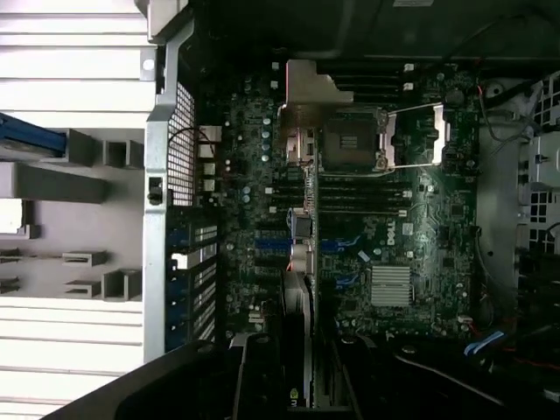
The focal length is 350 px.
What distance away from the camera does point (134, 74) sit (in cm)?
41.5

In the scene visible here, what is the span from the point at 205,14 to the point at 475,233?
1.108ft

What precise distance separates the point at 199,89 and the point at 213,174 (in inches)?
3.49

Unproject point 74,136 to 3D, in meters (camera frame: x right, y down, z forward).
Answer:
(-0.227, -0.086, 0.379)

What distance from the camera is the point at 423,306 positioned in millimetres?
382

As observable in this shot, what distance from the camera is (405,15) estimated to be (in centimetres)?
29.5

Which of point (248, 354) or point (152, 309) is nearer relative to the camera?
point (248, 354)

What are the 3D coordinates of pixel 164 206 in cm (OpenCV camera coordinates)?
(-8.1, -0.5, 24.4)

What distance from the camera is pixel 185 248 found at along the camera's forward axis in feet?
0.935

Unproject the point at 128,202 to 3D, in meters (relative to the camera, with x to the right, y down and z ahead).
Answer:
(-0.182, -0.014, 0.413)

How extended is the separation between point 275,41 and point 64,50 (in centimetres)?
27.2

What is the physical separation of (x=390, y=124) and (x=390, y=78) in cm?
5.4

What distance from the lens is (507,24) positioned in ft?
0.984

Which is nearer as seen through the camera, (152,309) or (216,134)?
(152,309)

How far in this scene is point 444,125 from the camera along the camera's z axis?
1.075 feet

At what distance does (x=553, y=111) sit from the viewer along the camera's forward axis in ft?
1.163

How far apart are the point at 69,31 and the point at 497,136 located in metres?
0.528

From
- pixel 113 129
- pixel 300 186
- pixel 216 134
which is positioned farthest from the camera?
pixel 113 129

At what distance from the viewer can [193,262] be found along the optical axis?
0.298m

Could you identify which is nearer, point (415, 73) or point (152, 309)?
point (152, 309)

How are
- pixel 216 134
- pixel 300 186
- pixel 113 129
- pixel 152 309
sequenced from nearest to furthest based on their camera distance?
pixel 152 309
pixel 216 134
pixel 300 186
pixel 113 129

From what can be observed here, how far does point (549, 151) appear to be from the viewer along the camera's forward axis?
0.972 feet

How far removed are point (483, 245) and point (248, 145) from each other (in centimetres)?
29.2
